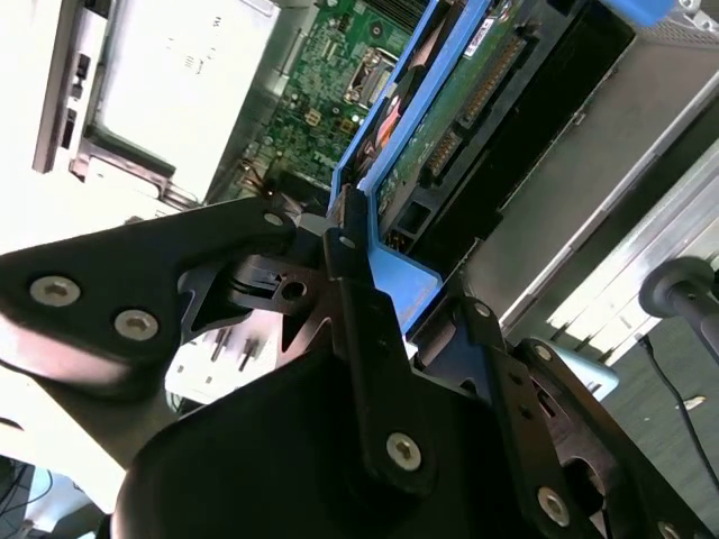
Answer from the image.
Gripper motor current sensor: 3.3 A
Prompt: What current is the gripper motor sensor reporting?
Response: 3.3 A

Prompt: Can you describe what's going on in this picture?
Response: A black robotic gripper with bolted finger linkages reaches toward some opened electronic equipment. Beyond it are a green circuit board, a bright blue frame and metal casing panels. A grey floor with a dark cable shows at the right, and the left side is very brightly lit.

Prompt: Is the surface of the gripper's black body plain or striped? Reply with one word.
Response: Plain

Prompt: How far back from the lens is the surface at (230, 386)?
Response: Estimated at 23.8 inches.

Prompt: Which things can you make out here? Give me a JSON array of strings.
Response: ["black robotic gripper", "silver bolts", "green circuit board", "blue frame", "metal casing", "dark cable", "grey floor"]

Prompt: Verify: the surface at (644, 307) has smaller depth from the camera than the point located at (396, 280). Answer yes or no.
Response: No.

